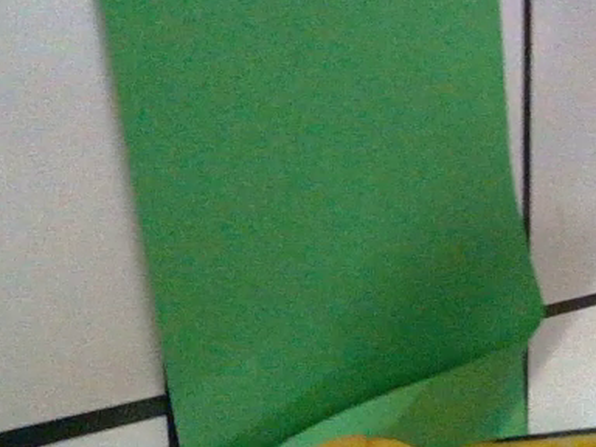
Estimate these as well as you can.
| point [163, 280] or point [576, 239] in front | point [163, 280] |
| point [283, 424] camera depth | 0.123 m |
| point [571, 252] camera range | 0.174 m |
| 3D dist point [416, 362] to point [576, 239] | 0.070 m |
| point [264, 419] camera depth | 0.120 m |
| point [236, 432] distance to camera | 0.117 m |
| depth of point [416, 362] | 0.142 m |
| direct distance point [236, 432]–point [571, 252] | 0.113 m |
